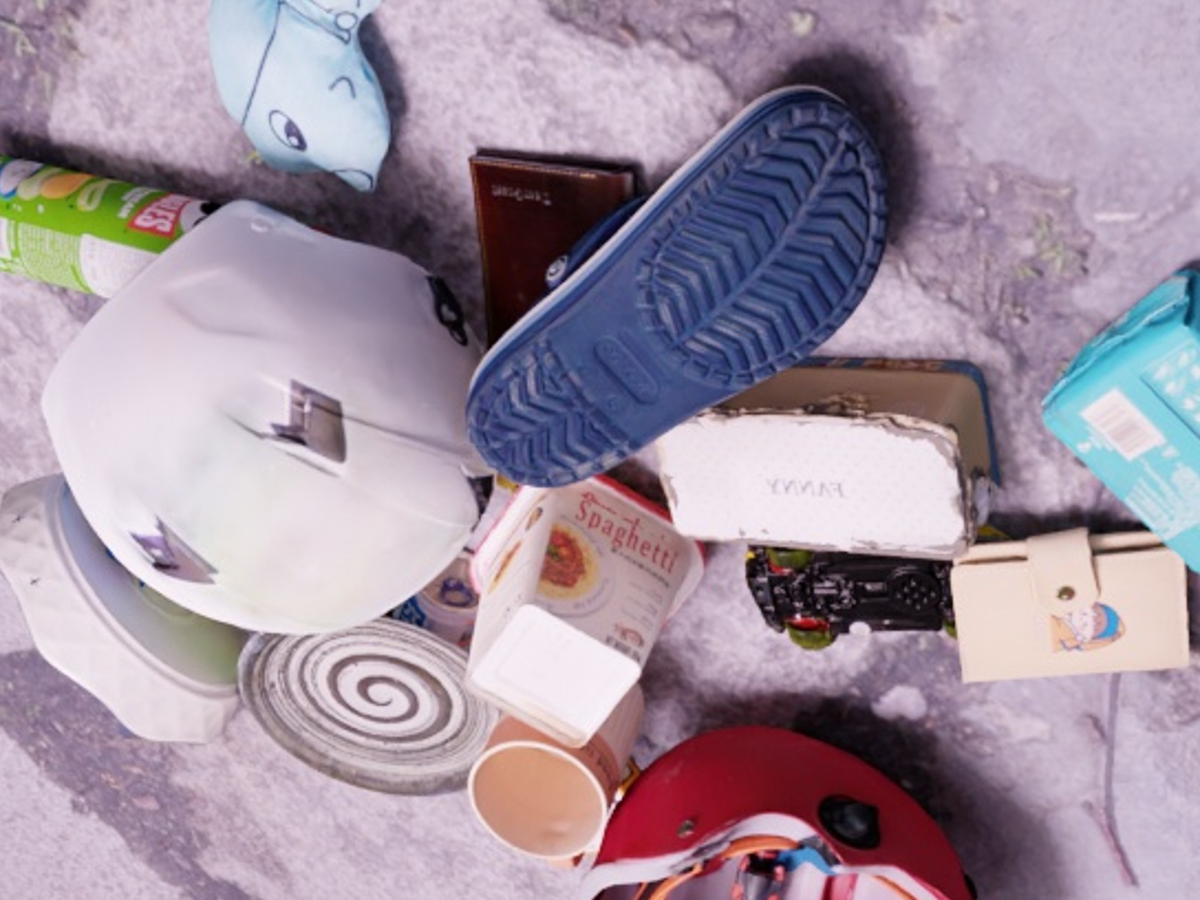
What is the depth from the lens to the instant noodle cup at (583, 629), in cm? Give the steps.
Edges: (631, 490), (500, 712)
True size across the view ≈ 14.3 cm
Size in pixels = sqrt((631 - 500)^2 + (712 - 490)^2) = 258 px
Focal length ≈ 2020 px
Distance from the camera = focal length * true size / size in pixels = 2020 * 14.3 / 258 = 112.0 cm
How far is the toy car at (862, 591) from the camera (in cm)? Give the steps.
Edges: (751, 594), (953, 611)
True size across the view ≈ 10.8 cm
Size in pixels = sqrt((953 - 751)^2 + (611 - 594)^2) = 203 px
Distance from the camera = focal length * true size / size in pixels = 2020 * 10.8 / 203 = 107.5 cm
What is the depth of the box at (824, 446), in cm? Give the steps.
Edges: (652, 448), (996, 468)
True size across the view ≈ 17.7 cm
Size in pixels = sqrt((996 - 652)^2 + (468 - 448)^2) = 345 px
Distance from the camera = focal length * true size / size in pixels = 2020 * 17.7 / 345 = 103.6 cm
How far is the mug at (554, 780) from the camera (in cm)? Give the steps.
Edges: (487, 829), (640, 688)
True size across the view ≈ 12.3 cm
Size in pixels = sqrt((640 - 487)^2 + (829 - 688)^2) = 208 px
Distance from the camera = focal length * true size / size in pixels = 2020 * 12.3 / 208 = 119.5 cm
